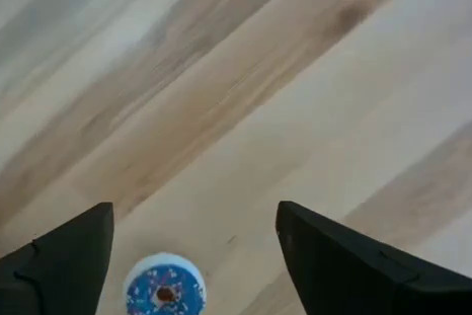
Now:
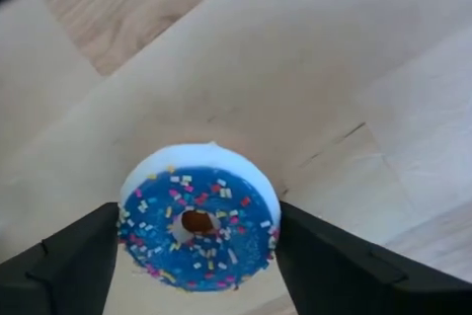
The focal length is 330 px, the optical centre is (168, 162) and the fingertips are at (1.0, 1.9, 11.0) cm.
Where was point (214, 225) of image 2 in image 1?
[173, 294]
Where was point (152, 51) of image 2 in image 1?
[137, 212]
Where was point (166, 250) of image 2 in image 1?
[152, 312]
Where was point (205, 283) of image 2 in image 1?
out of view
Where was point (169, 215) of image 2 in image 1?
[150, 292]
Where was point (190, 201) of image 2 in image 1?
[159, 282]
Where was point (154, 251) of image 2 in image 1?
[146, 314]
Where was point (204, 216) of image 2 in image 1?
[168, 290]
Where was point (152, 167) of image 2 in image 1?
[140, 273]
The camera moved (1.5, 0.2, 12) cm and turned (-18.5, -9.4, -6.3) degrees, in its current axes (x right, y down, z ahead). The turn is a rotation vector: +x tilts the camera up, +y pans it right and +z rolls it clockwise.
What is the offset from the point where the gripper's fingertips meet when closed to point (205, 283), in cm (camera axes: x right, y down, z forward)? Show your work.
Same point in image 1: out of view, so can't triangulate
Depth ~ 10.3 cm
Right of the camera = (x - centre x) * depth / focal length = (205 - 168) * 10.3 / 330 = 1.2 cm
Down from the camera = (y - centre y) * depth / focal length = (283 - 162) * 10.3 / 330 = 3.8 cm
From the fingertips = (right, down, depth) - fingertips = (1.2, 3.8, 10.3) - (1.0, 1.9, 11.0) = (0.2, 1.9, -0.7) cm
Between the fingers? maybe
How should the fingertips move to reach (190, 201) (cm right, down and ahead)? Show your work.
Same point in image 1: (159, 282)
Lens distortion: too large to triangulate
Depth ~ 9.4 cm
Right of the camera = (x - centre x) * depth / focal length = (190 - 168) * 9.4 / 330 = 0.6 cm
Down from the camera = (y - centre y) * depth / focal length = (201 - 162) * 9.4 / 330 = 1.1 cm
From the fingertips = (right, down, depth) - fingertips = (0.6, 1.1, 9.4) - (1.0, 1.9, 11.0) = (-0.4, -0.8, -1.6) cm
Between the fingers? maybe
